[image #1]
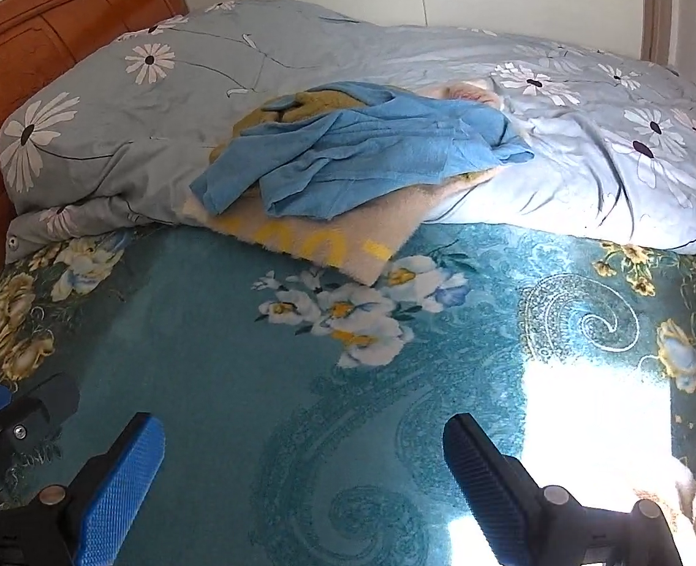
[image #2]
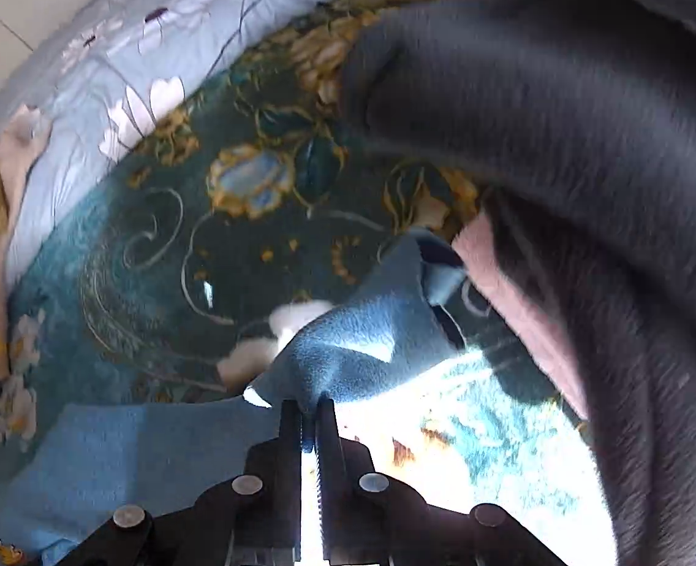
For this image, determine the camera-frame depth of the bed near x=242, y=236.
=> 0.256m
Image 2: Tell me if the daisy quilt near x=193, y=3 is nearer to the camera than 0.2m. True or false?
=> false
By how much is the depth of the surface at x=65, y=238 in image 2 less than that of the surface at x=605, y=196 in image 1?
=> 0.061m
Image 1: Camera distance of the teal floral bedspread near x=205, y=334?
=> 0.394m
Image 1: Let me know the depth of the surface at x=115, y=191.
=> 0.518m
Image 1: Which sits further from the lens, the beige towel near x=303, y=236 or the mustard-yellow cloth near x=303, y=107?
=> the mustard-yellow cloth
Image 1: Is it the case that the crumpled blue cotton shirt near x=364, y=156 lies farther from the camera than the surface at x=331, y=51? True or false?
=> false
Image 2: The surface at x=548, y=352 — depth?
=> 0.144m
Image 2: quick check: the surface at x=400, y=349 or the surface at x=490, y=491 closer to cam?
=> the surface at x=400, y=349
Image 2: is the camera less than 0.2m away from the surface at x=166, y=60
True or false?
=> false
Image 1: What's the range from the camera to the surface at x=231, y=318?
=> 0.404m
